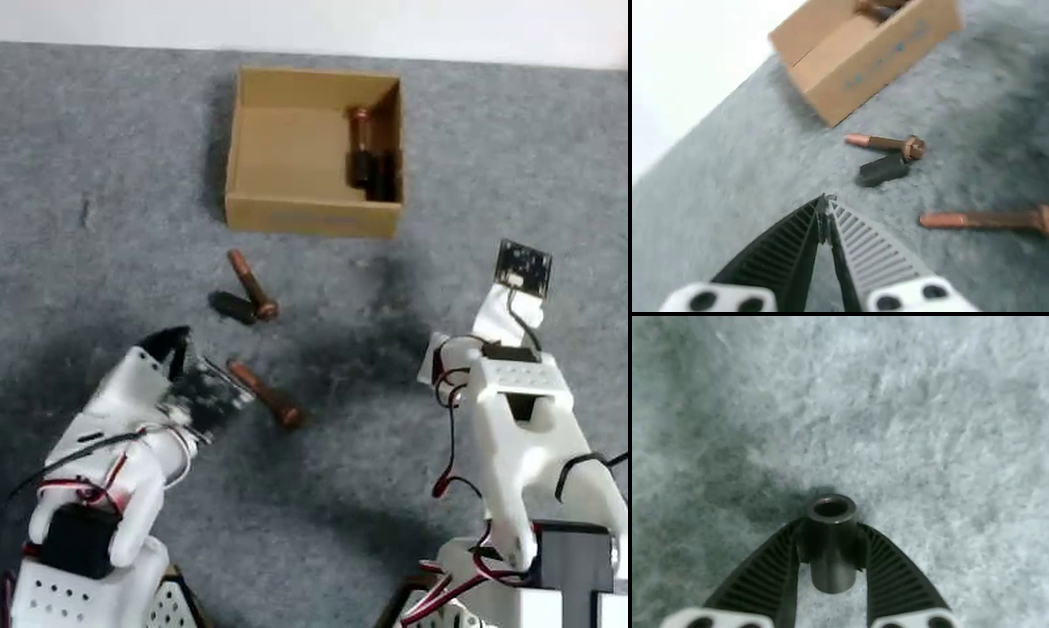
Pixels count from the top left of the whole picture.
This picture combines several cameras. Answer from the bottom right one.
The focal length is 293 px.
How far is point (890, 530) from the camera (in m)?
0.122
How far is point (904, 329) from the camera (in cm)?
11.7
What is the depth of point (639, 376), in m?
0.132
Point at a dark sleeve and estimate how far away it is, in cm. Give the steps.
Pixel: (830, 554)
Endpoints: (817, 499), (845, 590)
Size in pixels = √((845 - 817)² + (590 - 499)²) = 95 px
Actual size ≈ 3.8 cm
Depth = focal length · actual size / size in pixels = 293 · 3.8 / 95 = 11.7 cm
